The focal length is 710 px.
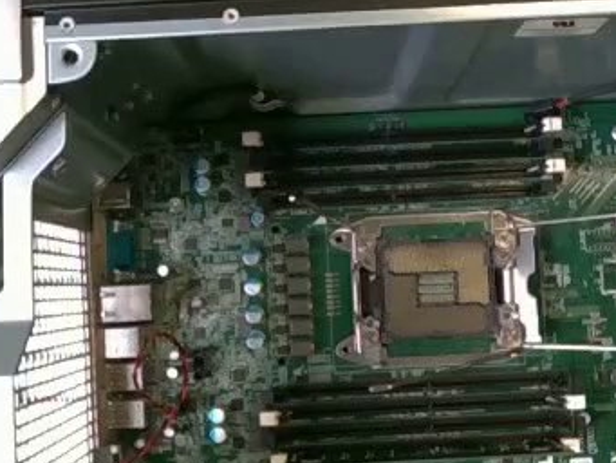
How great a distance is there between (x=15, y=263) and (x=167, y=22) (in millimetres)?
89

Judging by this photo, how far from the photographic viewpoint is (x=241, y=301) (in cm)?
35.9

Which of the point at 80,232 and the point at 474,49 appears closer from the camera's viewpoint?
the point at 474,49

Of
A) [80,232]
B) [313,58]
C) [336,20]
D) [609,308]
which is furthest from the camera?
[609,308]

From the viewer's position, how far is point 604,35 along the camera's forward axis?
0.862ft

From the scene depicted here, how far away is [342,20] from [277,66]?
6.5cm

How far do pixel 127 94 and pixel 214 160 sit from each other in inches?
3.52

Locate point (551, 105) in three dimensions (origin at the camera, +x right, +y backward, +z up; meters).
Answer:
(0.120, -0.349, 0.062)

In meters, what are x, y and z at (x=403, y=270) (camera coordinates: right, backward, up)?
(0.048, -0.356, -0.020)

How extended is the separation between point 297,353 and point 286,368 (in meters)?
0.011

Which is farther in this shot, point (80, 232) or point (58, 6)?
point (80, 232)

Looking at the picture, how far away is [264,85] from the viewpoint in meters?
0.319

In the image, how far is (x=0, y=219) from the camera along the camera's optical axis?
229mm

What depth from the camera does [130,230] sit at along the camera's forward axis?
1.185ft

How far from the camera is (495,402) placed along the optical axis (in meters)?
0.348

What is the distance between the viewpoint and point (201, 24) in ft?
0.710

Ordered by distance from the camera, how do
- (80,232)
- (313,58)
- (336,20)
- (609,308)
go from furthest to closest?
(609,308), (80,232), (313,58), (336,20)

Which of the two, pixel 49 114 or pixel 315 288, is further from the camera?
pixel 315 288

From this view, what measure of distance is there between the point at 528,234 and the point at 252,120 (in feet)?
0.487

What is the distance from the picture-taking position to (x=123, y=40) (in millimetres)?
219

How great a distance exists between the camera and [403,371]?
1.160 ft

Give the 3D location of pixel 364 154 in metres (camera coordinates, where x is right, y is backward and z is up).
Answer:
(0.028, -0.361, 0.039)

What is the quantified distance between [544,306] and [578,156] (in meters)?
0.078
